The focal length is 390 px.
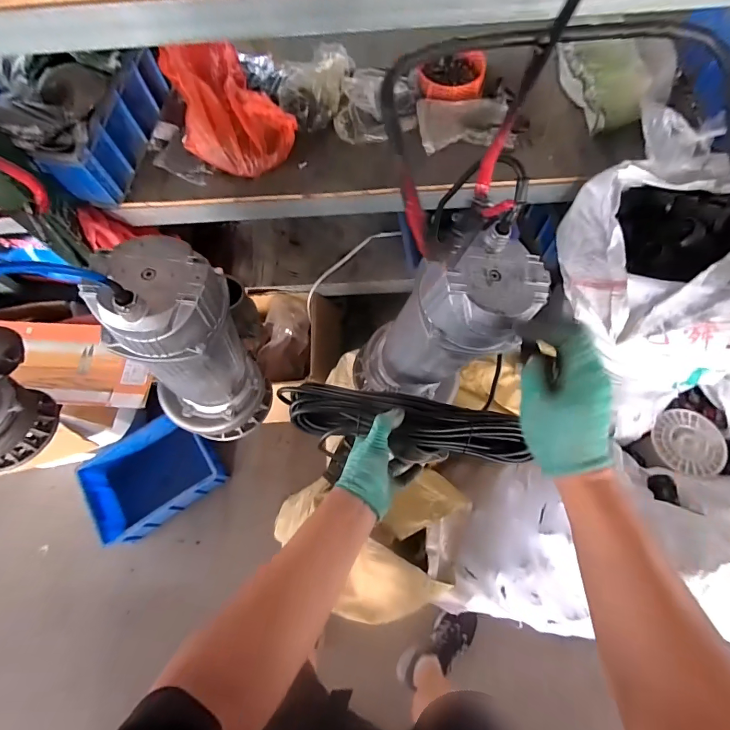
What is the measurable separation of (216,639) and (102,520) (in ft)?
3.996

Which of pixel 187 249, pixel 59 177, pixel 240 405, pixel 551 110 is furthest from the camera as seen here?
pixel 551 110

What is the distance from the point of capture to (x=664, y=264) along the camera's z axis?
2.550 ft

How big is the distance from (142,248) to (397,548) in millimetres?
800

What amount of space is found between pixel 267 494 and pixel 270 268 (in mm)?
817

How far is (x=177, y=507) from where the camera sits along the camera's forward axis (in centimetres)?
132.0

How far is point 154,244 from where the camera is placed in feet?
1.338

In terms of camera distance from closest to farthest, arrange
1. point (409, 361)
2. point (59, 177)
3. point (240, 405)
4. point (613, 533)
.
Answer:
point (613, 533)
point (409, 361)
point (240, 405)
point (59, 177)

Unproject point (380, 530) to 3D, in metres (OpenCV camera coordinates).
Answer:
(0.037, 0.389, 0.915)

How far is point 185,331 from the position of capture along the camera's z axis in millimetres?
406

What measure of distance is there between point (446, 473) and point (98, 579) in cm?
125.8

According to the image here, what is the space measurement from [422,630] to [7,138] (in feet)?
5.040

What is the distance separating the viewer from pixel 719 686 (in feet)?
0.847

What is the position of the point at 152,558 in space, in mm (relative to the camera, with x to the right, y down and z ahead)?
(-737, 670, 1352)

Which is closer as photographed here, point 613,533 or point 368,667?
point 613,533

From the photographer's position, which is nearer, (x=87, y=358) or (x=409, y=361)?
(x=409, y=361)

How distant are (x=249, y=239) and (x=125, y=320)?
3.316 feet

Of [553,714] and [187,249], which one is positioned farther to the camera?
[553,714]

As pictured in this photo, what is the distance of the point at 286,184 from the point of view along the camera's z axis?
91.3 cm

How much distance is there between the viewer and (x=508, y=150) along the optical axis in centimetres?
89.5

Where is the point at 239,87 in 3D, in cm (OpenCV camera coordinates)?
(-27.7, -61.1, 86.0)

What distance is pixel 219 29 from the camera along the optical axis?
1.805 ft

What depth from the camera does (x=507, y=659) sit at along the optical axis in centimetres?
110.6
